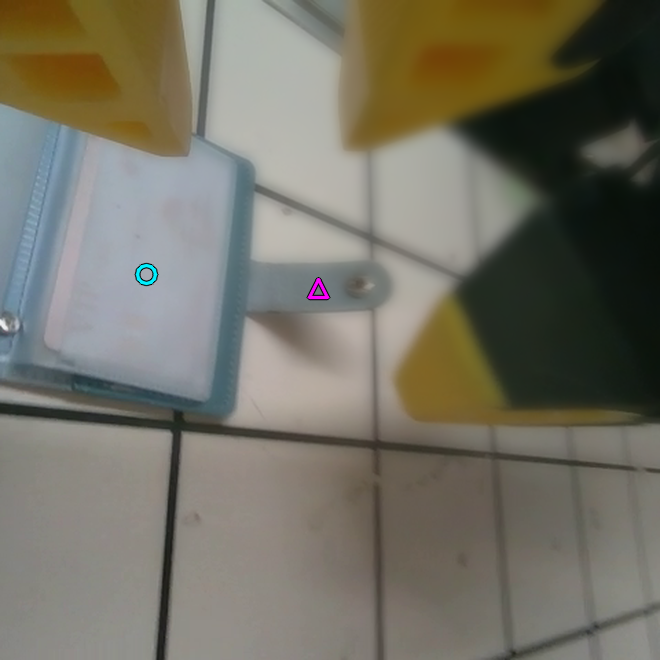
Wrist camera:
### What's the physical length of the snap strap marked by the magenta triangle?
about 5.4 centimeters

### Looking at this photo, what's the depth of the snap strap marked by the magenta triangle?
about 20.9 centimeters

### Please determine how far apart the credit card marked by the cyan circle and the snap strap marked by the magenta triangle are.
about 6.7 centimeters

